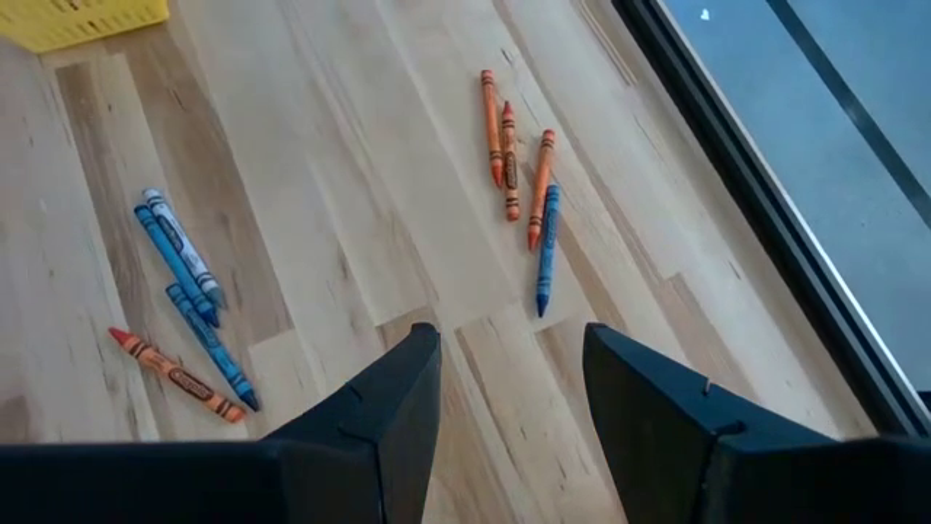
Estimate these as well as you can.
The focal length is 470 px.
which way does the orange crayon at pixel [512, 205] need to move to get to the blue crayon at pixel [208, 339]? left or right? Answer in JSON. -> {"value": "left"}
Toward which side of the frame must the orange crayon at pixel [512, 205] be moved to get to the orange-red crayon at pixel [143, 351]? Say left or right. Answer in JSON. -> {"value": "left"}
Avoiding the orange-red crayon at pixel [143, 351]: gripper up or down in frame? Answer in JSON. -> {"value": "up"}
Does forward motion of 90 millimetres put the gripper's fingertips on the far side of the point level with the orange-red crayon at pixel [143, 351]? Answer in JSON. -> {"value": false}
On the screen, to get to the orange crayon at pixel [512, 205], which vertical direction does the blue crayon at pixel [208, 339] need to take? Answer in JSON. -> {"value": "up"}
